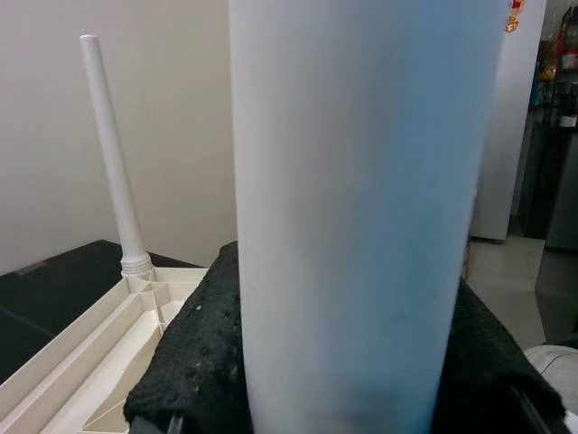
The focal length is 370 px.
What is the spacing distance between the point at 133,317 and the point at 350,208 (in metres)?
0.60

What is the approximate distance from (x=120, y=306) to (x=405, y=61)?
2.067 feet

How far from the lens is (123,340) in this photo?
1.722 ft

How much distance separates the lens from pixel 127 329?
54.9 cm

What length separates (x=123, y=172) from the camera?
2.006 feet

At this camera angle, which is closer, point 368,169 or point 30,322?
point 368,169

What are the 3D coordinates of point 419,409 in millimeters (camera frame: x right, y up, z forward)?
(21, -32, 61)

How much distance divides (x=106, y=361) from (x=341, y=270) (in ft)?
1.72

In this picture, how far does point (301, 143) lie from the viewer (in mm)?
54

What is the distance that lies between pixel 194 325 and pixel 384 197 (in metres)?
0.04

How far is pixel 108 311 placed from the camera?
56.7 centimetres

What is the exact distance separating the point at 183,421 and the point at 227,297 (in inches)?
0.81

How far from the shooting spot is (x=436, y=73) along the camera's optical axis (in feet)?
0.17

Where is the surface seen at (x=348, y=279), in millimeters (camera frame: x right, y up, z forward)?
(9, -10, 59)

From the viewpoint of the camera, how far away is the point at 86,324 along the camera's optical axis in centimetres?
52.2

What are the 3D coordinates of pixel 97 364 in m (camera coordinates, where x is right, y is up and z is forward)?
(-0.250, -0.191, 0.474)

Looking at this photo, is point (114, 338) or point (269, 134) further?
point (114, 338)

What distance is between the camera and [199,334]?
6.0 centimetres

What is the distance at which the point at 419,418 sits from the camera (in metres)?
0.06

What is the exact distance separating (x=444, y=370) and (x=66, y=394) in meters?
0.49
